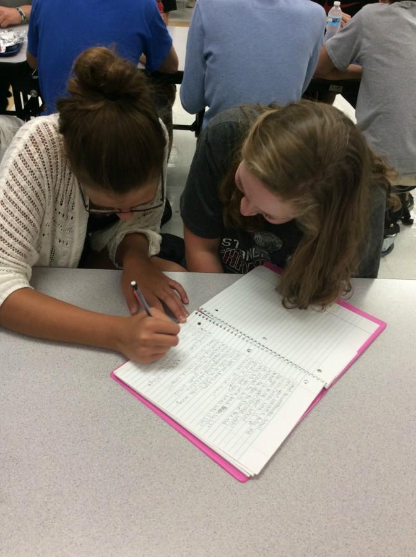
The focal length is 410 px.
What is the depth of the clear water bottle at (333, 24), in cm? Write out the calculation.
Edges: (335, 1), (330, 38)
Actual size ~ 19.3 cm
Size in the image = sqrt((335 - 330)**2 + (38 - 1)**2) = 37 px
Depth = focal length * actual size / size in the image = 410 * 19.3 / 37 = 213.9 cm
